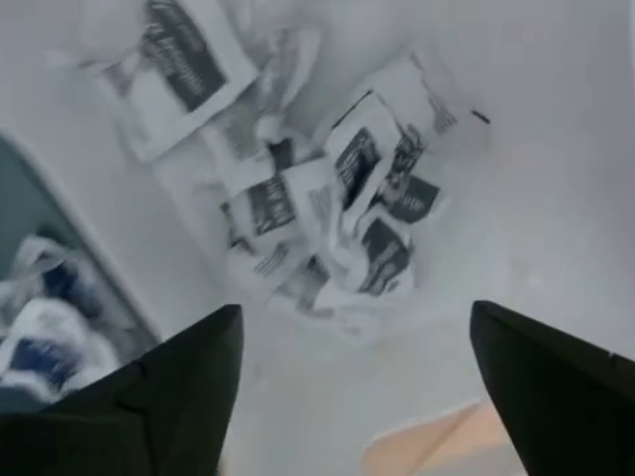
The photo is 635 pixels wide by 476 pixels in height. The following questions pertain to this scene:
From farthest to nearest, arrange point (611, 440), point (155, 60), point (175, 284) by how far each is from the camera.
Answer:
point (175, 284), point (155, 60), point (611, 440)

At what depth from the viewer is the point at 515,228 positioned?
183 mm

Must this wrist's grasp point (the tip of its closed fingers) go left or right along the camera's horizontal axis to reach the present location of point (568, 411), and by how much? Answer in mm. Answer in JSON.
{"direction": "right", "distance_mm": 33}

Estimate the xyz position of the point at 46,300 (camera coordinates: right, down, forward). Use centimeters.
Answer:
(-10.5, 2.4, 16.3)

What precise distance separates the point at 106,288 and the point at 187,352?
11.0cm

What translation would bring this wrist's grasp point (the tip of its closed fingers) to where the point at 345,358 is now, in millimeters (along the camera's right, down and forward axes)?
(5, 40, 101)

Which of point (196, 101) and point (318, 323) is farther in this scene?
point (318, 323)

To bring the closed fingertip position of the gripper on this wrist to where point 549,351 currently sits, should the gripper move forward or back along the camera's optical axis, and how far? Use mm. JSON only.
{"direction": "back", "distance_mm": 33}

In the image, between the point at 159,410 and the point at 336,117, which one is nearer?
the point at 159,410

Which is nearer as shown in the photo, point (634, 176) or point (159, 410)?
point (159, 410)

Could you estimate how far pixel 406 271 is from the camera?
0.173 m

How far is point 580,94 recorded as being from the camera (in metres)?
0.163

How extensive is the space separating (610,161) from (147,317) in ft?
0.665

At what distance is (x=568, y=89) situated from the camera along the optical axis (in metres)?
0.161

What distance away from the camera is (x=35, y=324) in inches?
6.55

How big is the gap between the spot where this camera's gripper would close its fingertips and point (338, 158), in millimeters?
58

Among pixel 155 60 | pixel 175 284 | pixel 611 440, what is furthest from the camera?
pixel 175 284

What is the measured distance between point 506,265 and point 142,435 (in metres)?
0.169

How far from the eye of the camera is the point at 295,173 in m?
0.145

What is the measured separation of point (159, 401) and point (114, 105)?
0.385ft

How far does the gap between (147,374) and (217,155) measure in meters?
0.093

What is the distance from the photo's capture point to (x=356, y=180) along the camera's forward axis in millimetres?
147

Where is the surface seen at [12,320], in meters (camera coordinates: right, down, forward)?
(-0.121, 0.033, 0.167)

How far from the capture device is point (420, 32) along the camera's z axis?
0.478 ft

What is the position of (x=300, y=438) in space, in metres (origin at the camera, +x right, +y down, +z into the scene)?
(-0.009, 0.111, 0.234)

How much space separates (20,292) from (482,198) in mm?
185

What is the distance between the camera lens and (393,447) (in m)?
0.242
